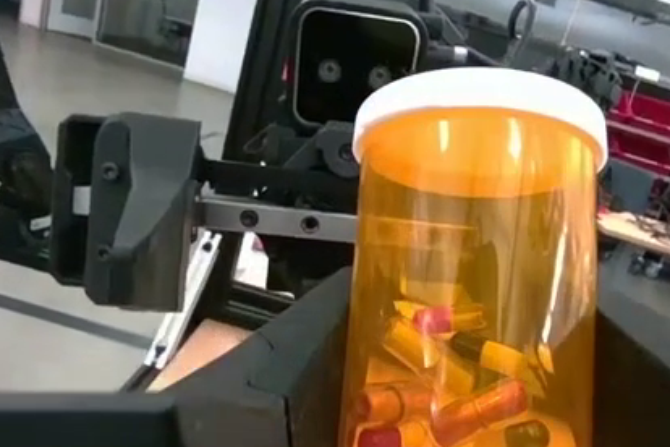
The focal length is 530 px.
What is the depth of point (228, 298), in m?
0.622
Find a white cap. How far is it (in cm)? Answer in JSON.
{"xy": [530, 93], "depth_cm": 8.0}
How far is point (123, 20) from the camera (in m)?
5.037
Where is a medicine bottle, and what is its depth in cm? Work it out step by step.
Position in the image: (483, 138)
Edge pixels: (355, 272), (594, 284)
Size in the image = sqrt((594 - 355)**2 + (284 - 272)**2) = 239 px
Real size ~ 3.9 cm
Depth = focal length * real size / size in the image = 530 * 3.9 / 239 = 8.6 cm
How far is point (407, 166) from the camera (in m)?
0.084
